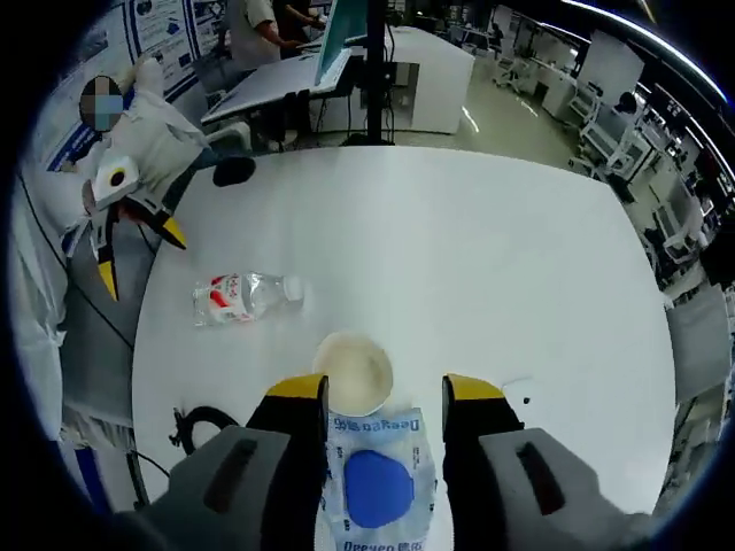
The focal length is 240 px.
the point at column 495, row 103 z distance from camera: 2335 millimeters
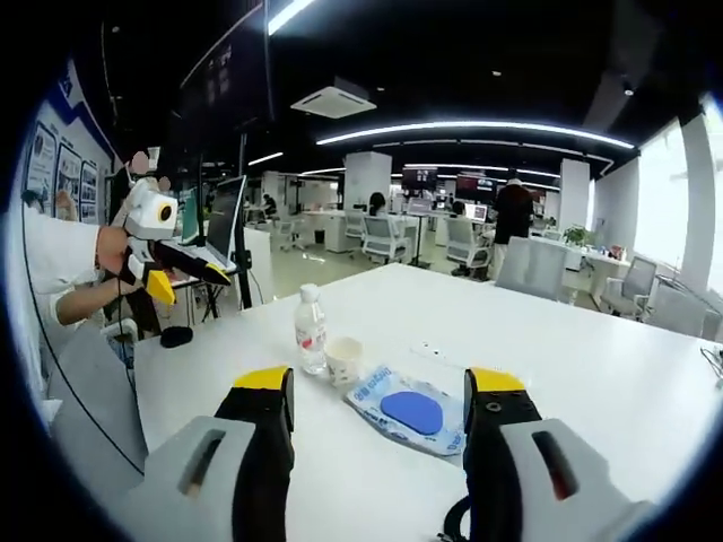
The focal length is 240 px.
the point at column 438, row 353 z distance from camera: 498 millimeters
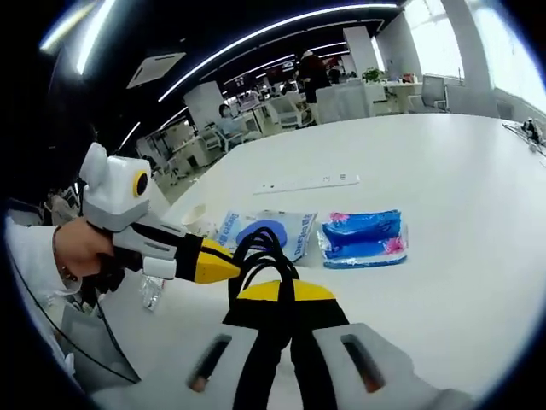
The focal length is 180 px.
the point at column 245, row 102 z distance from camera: 3258 millimeters
